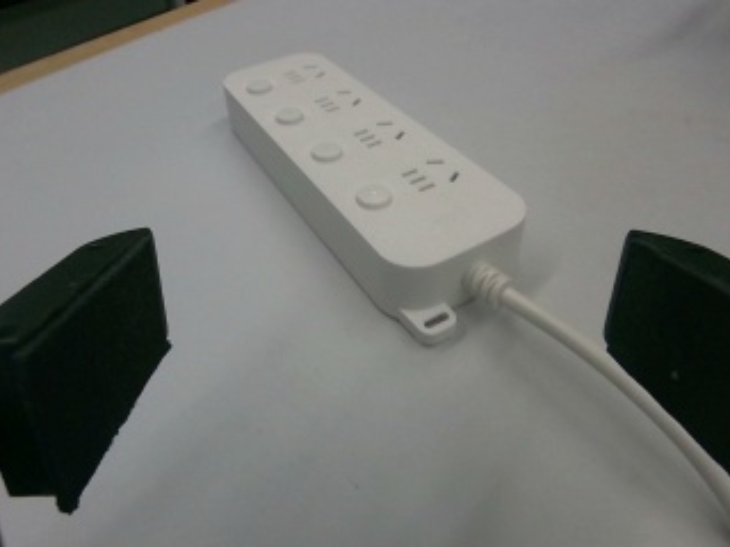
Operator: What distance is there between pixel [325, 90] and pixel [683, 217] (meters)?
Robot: Approximately 0.194m.
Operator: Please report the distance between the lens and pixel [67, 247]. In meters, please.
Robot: I'd say 0.242m.
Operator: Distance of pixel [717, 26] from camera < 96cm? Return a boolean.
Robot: true
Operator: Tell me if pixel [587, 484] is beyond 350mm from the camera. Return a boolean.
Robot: false
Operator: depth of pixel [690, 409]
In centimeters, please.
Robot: Approximately 7.9cm.
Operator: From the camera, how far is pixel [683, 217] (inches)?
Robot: Around 9.3in.
